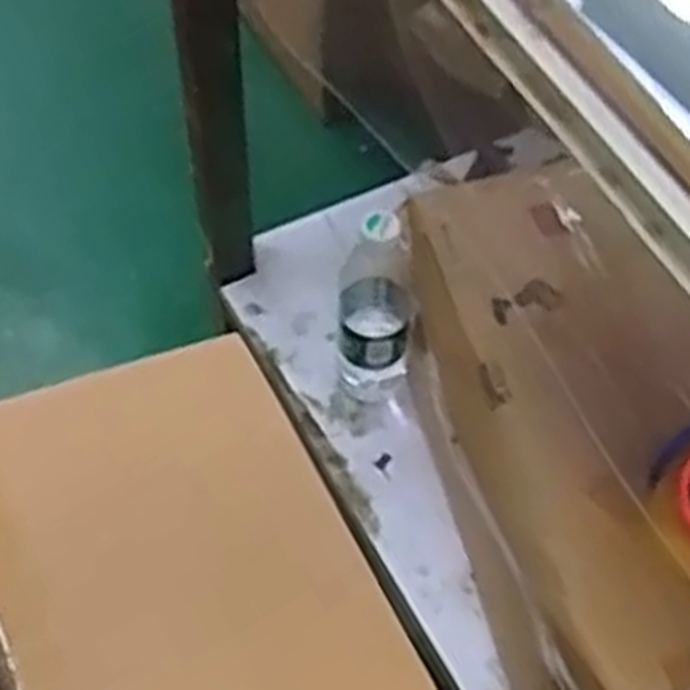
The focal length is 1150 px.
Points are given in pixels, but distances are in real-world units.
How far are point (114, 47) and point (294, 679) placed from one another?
1.52 m

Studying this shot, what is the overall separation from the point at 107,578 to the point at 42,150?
1470 mm

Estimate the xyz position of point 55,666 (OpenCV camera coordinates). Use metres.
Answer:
(-0.140, 0.155, 0.546)

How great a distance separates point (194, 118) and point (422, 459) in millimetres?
356

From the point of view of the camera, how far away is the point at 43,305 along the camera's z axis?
54.26 inches

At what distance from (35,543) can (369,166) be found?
882 mm

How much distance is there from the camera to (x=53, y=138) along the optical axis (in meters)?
1.94

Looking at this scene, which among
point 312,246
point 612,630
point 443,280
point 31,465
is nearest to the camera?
point 31,465

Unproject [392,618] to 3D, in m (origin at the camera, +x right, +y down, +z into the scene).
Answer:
(0.023, 0.134, 0.553)

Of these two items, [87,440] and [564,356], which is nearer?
[87,440]

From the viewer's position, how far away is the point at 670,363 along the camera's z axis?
80.4 centimetres

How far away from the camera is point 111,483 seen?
0.59 m

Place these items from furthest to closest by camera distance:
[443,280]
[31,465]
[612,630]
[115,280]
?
[115,280]
[443,280]
[612,630]
[31,465]

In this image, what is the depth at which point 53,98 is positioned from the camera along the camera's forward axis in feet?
6.33

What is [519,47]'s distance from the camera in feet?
1.44

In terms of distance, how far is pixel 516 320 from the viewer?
2.780 feet

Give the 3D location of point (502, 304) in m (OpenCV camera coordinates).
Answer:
(0.117, -0.030, 0.852)

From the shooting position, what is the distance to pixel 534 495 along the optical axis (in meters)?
0.82

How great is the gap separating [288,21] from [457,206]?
1.128ft

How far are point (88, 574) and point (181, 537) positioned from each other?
4.9 centimetres

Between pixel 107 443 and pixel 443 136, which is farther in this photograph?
pixel 443 136

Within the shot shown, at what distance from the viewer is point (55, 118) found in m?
1.93
